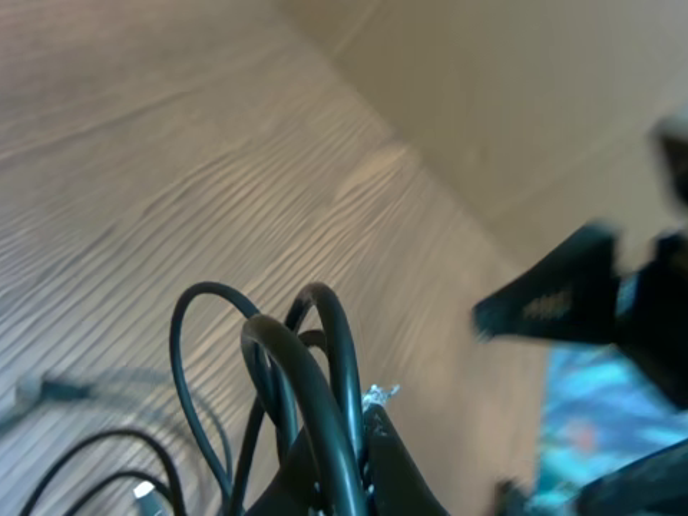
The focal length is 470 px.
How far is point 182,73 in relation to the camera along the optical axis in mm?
538

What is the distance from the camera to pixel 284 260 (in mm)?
498

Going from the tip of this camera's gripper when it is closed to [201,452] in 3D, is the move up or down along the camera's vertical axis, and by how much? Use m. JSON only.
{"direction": "down", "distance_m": 0.113}

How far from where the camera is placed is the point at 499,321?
21.7cm

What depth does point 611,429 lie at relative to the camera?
96.0 centimetres

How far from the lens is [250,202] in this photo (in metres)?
0.506

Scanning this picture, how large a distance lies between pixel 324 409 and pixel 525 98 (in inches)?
27.61

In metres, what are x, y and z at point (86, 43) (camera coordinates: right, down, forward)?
(-0.260, -0.217, 0.476)

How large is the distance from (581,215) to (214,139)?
563 mm

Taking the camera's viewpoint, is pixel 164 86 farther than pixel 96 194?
Yes

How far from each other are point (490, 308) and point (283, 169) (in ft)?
1.310

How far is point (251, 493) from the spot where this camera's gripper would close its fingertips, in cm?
31.5

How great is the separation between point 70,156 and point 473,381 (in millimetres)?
505

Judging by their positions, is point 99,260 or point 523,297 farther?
point 99,260

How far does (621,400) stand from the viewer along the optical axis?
35.78 inches

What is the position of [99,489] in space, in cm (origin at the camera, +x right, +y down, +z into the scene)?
(-15.9, 15.1, 30.6)

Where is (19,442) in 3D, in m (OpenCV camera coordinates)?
(-0.202, 0.115, 0.294)

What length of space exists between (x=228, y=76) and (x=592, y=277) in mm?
510

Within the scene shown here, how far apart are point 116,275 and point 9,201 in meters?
0.094

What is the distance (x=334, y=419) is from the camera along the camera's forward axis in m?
0.070

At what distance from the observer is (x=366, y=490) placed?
66mm

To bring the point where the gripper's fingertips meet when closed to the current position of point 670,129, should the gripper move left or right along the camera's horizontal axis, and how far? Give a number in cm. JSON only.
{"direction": "right", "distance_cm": 11.3}

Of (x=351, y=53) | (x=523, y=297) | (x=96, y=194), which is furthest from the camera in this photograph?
(x=351, y=53)

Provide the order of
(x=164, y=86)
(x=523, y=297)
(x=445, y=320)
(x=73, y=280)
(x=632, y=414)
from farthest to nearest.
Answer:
(x=632, y=414) > (x=445, y=320) > (x=164, y=86) > (x=73, y=280) > (x=523, y=297)

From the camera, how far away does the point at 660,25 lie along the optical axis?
55.5cm

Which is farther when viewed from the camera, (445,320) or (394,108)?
(394,108)

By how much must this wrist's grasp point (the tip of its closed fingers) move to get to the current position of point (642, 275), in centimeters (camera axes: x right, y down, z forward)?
(14.2, -2.5, 12.3)
